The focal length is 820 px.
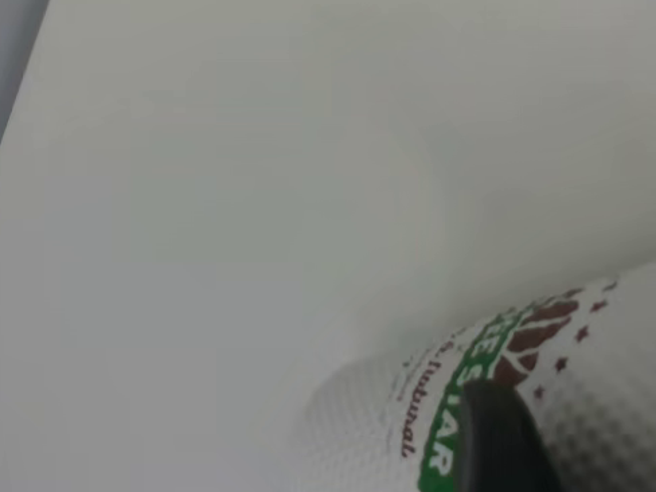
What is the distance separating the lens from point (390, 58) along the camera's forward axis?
9.45 inches

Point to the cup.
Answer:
(627,387)

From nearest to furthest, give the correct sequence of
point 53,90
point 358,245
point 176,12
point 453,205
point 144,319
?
1. point 453,205
2. point 358,245
3. point 176,12
4. point 144,319
5. point 53,90

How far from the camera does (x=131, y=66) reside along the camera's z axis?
32.3 centimetres

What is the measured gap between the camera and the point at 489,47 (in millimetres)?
218

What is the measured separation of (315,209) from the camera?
0.267 m

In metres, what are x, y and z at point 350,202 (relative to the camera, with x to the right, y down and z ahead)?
(0.007, -0.014, 0.257)

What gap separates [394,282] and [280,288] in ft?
0.164

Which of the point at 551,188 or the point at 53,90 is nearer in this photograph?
the point at 551,188

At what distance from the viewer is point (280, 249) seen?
28.1cm

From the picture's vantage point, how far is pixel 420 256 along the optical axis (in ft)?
0.793

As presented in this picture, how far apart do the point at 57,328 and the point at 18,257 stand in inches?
1.76

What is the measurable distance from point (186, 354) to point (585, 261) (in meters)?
0.171

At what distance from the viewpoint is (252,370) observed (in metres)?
0.299

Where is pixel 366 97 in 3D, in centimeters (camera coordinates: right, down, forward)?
(1.1, -4.5, 24.7)

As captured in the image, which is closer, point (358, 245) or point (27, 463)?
point (358, 245)

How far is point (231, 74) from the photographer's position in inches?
11.25
